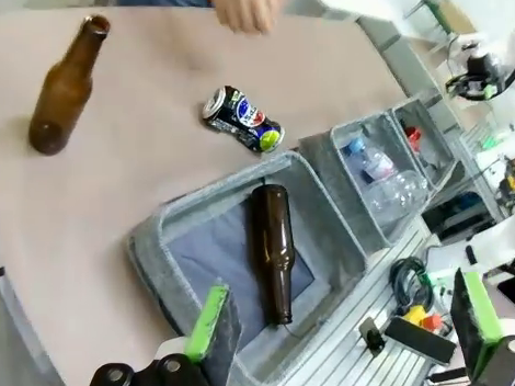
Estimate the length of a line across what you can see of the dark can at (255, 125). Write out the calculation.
Physical size ≈ 12.8 cm
Endpoints: (210, 100), (281, 140)
Size in pixels = √((281 - 210)² + (140 - 100)²) = 81 px
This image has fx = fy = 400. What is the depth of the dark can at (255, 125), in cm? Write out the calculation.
Distance = focal length · physical size / size in pixels = 400 · 12.8 / 81 = 63.2 cm
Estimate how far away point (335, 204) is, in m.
0.642
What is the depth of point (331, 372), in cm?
72.3
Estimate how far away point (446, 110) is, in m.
2.136
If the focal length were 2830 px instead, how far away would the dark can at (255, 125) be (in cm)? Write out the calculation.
Distance = focal length · physical size / size in pixels = 2830 · 12.8 / 81 = 447.2 cm
